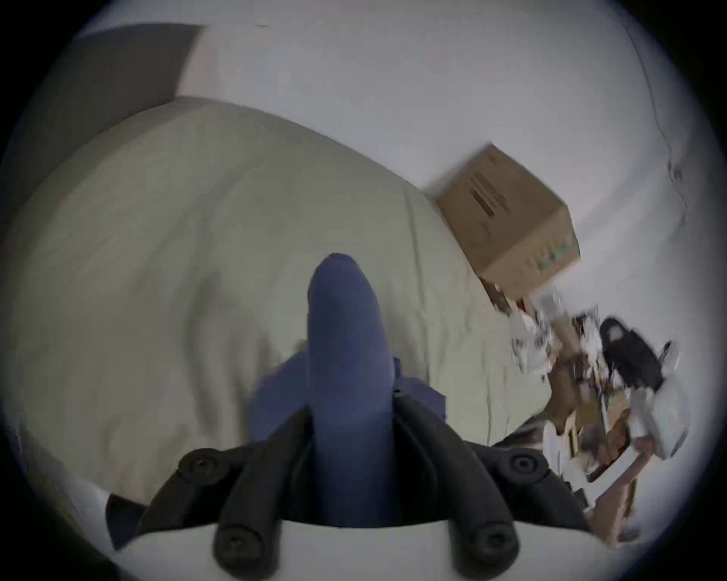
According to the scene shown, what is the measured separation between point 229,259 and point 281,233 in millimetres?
110

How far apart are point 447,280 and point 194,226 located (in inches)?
24.60

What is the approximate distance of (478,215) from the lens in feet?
2.901

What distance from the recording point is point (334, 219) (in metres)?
0.455

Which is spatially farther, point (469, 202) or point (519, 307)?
point (519, 307)

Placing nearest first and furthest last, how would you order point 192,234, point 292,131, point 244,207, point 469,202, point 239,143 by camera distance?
point 192,234 < point 244,207 < point 239,143 < point 292,131 < point 469,202

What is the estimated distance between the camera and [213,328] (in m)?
0.207

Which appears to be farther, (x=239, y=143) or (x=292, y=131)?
(x=292, y=131)

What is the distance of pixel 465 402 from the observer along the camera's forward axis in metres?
0.366

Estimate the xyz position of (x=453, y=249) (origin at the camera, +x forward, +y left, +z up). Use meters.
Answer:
(0.824, -0.369, 0.171)

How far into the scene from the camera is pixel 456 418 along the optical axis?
0.331 metres

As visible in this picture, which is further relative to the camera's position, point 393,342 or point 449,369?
point 449,369

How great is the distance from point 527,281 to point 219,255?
122.5 cm

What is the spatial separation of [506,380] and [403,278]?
450 millimetres

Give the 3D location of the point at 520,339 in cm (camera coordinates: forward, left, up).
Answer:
(71.6, -64.0, -19.8)

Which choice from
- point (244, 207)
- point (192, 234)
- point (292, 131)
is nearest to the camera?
point (192, 234)

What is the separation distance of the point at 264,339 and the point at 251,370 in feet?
0.137

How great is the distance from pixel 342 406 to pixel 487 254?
0.925 m

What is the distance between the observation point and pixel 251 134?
1.631 ft

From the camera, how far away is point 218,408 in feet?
0.541

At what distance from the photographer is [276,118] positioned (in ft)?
2.231

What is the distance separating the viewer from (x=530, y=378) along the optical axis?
0.633 meters

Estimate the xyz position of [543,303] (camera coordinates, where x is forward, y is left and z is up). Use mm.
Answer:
(1091, -1178, -77)
